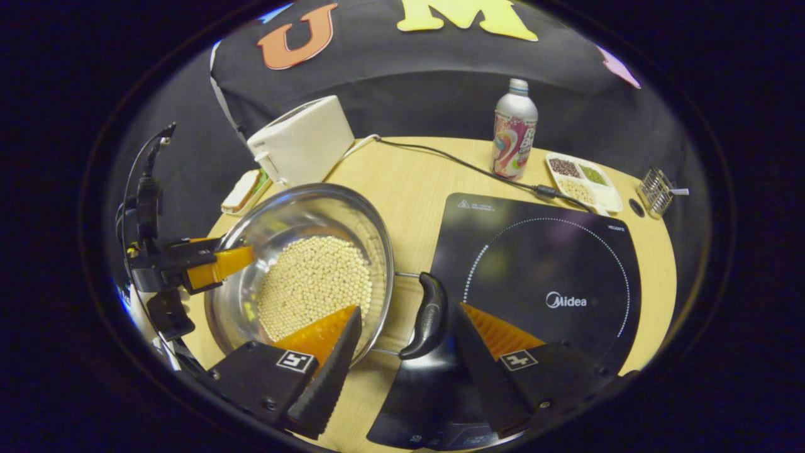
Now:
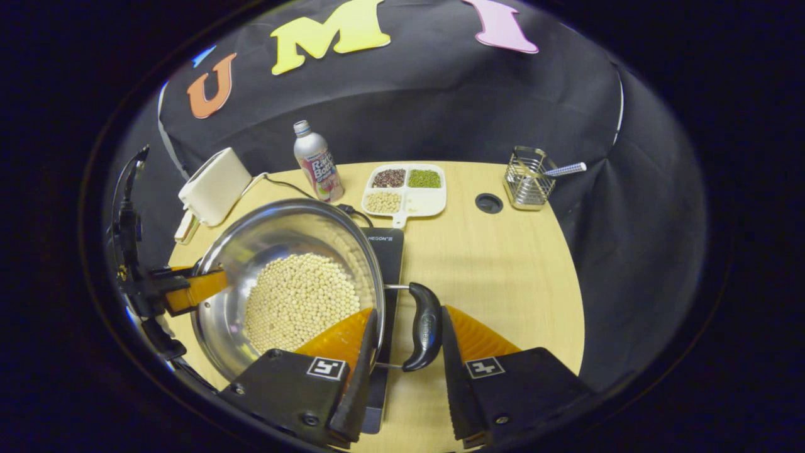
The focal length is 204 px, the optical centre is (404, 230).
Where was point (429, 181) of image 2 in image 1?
[598, 179]
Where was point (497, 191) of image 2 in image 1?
[636, 198]
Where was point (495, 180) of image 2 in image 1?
[632, 189]
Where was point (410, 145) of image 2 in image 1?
[551, 139]
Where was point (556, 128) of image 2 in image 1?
[648, 149]
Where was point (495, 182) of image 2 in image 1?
[632, 190]
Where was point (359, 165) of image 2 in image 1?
hidden
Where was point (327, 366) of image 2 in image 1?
on the gripper
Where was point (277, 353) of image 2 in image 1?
on the gripper
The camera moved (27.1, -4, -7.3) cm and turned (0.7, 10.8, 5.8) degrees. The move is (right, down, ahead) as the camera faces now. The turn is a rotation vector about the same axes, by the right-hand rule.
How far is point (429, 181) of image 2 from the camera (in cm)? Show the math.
Match in image 1: (598, 179)
Lens distortion: too large to triangulate
Depth ≈ 39.0 cm
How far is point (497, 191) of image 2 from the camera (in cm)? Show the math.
Match in image 1: (636, 198)
Lens distortion: too large to triangulate
Depth ≈ 36.5 cm
